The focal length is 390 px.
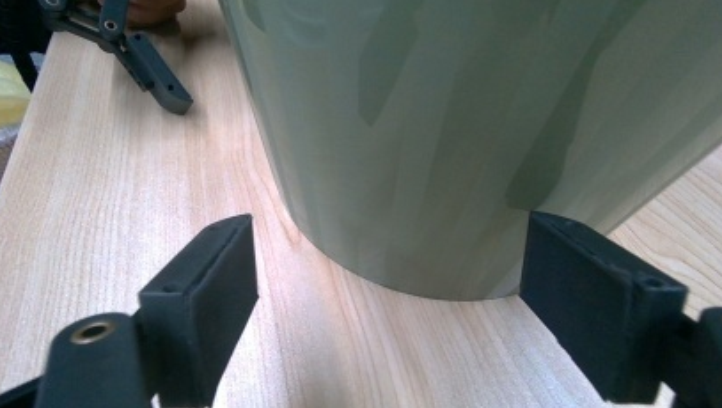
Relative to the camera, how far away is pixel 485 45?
0.073 metres

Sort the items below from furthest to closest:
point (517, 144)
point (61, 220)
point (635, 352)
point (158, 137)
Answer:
point (158, 137), point (61, 220), point (517, 144), point (635, 352)

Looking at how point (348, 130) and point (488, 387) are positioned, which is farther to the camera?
point (488, 387)

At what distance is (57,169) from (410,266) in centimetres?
17.6

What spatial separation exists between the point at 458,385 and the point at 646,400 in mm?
71

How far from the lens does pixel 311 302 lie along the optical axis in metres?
0.147

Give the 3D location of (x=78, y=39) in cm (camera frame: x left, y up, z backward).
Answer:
(19.2, 11.2, -25.8)

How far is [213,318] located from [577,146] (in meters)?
0.086

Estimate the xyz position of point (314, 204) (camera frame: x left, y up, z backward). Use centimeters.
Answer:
(1.6, 0.0, -13.7)

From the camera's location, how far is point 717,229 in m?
0.181

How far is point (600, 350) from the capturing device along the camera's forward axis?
0.071 metres

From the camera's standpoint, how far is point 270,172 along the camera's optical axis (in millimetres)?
189

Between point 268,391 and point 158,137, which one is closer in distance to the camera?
point 268,391

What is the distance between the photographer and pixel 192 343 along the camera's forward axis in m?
0.062

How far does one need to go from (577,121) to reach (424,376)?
0.095 m

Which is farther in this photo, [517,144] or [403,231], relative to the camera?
[403,231]

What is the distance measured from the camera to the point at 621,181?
0.335 feet

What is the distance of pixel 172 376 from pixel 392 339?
90 mm

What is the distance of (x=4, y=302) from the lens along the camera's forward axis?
0.461 feet

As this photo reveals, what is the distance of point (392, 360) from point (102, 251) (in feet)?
0.411

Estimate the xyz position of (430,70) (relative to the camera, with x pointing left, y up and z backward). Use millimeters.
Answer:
(-14, 28, -80)

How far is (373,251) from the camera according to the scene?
13.7 centimetres

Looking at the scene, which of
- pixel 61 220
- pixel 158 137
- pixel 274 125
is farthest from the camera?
pixel 158 137
